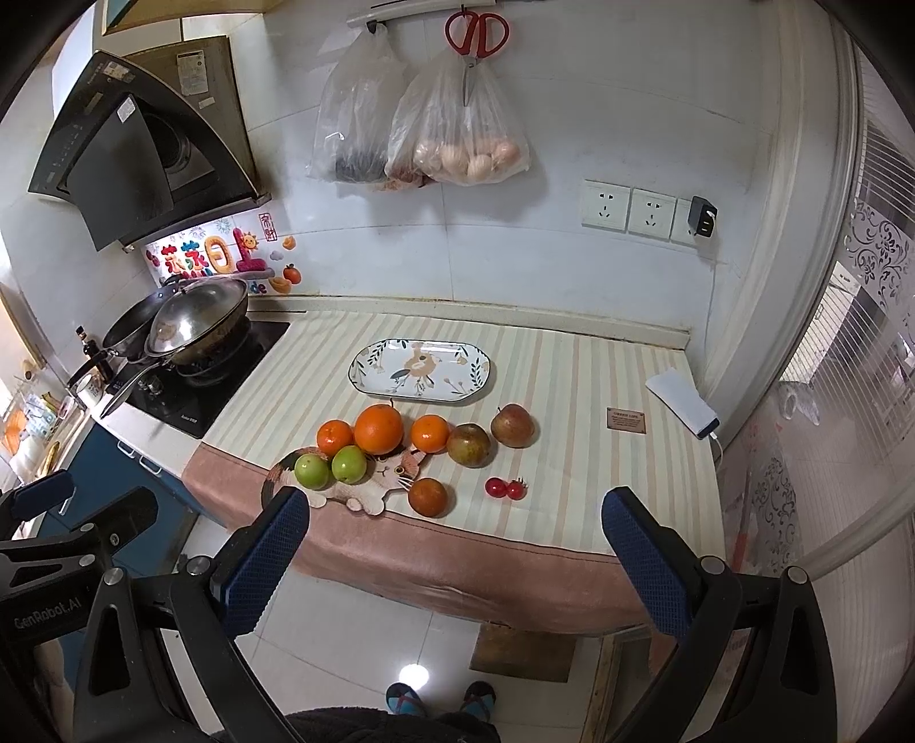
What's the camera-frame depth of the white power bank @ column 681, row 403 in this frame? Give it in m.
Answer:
Approximately 0.585 m.
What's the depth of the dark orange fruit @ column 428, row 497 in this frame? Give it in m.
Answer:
Approximately 0.471 m.
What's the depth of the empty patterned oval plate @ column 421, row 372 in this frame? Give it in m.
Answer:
Approximately 0.701 m.
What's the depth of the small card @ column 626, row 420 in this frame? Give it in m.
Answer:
Approximately 0.585 m.
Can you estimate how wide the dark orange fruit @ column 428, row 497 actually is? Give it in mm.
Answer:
Best guess: 59 mm.
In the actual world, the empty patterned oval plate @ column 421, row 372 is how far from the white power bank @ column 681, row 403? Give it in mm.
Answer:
Best guess: 521 mm.
